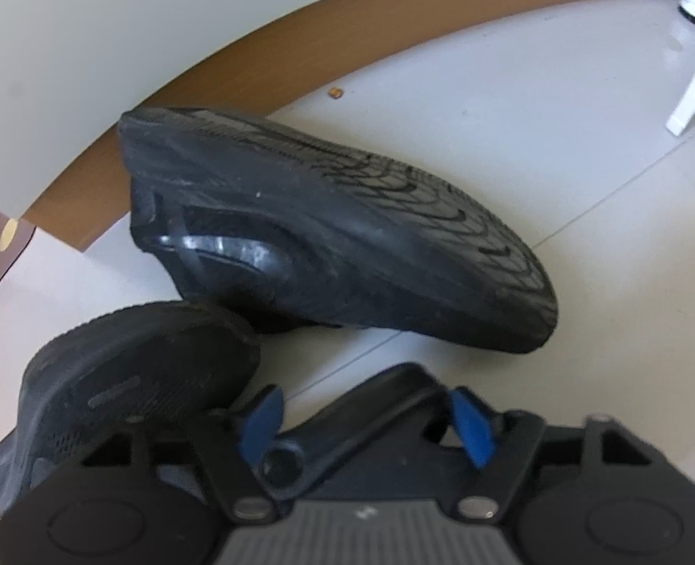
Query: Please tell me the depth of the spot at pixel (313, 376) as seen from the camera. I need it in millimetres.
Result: 205
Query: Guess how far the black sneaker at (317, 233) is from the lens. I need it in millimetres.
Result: 144
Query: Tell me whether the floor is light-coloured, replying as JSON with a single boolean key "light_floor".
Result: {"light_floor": true}
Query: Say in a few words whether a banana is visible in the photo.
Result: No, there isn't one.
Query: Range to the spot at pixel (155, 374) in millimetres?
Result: 152
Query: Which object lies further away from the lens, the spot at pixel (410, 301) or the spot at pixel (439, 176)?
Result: spot at pixel (439, 176)
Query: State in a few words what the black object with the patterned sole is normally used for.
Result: Wearing on a foot
